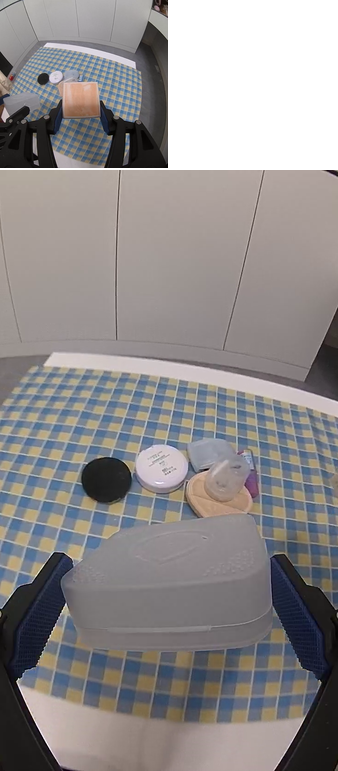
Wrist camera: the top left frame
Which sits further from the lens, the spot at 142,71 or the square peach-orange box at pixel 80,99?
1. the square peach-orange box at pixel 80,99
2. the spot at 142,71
2
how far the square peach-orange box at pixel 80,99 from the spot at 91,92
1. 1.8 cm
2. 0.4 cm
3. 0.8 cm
1
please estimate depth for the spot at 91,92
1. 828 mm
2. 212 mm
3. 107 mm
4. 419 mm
3
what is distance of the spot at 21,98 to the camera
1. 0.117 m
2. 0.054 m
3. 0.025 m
1
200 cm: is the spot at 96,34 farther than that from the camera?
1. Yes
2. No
2
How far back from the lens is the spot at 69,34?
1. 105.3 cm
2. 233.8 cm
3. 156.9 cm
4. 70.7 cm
1
